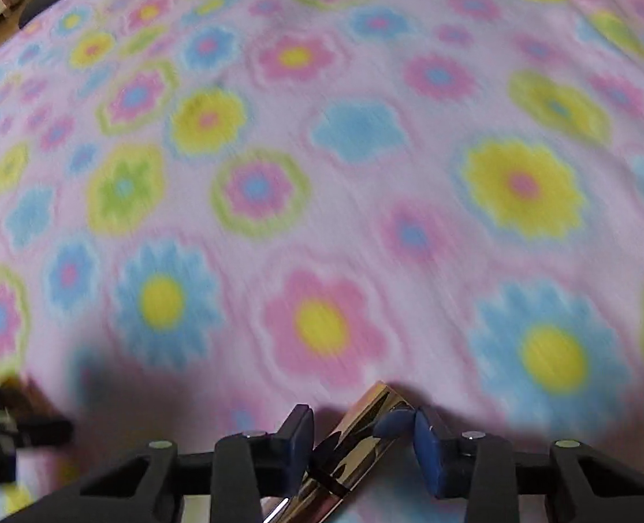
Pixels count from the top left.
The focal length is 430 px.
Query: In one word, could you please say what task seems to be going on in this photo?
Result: Grasping
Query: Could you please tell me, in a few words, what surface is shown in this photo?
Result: A pink, flower-patterned cloth
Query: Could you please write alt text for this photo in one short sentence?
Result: Black gripper jaws close around a shiny gold object above a pink cloth with colorful flowers.
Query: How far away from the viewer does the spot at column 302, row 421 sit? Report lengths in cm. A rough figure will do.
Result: 12 cm
